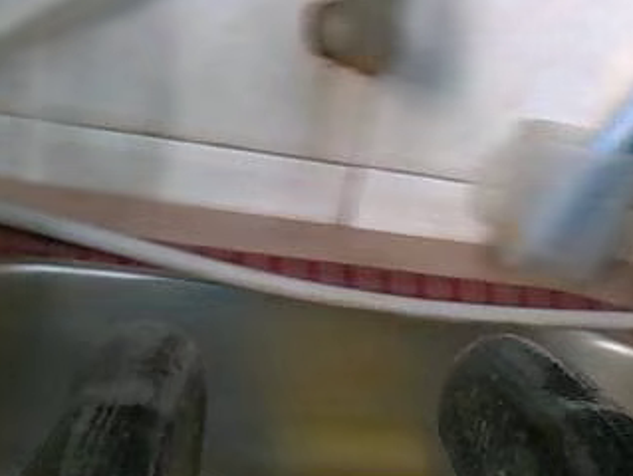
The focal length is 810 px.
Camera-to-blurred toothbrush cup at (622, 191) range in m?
0.44 meters.
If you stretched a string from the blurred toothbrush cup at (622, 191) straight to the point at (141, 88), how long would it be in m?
0.26 meters.
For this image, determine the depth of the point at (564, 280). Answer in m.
0.45 meters.
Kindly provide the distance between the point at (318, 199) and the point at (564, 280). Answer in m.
0.15 meters.
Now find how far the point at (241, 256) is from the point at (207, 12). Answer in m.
0.13 meters.
